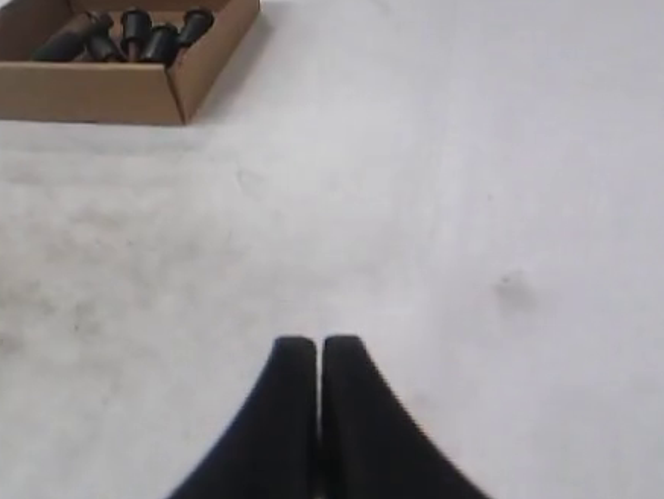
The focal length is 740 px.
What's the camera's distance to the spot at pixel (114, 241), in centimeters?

35.9 cm.

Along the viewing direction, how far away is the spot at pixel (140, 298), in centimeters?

32.8 cm.

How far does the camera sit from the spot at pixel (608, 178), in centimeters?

35.4 cm.

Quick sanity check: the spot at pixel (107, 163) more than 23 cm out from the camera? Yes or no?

Yes.

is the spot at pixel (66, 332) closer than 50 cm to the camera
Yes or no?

Yes.

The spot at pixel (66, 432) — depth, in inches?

11.1 in.

